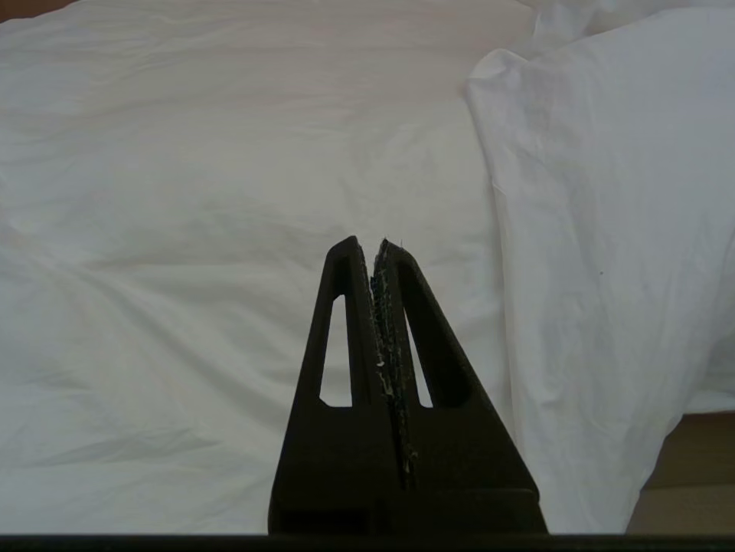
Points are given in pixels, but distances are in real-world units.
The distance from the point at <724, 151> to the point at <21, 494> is 69 cm.
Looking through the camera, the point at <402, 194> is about 45 cm away.
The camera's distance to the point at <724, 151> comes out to 43 cm.
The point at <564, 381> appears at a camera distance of 41 cm.
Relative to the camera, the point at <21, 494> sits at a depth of 44 cm.
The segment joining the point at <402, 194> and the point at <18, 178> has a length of 35 cm.
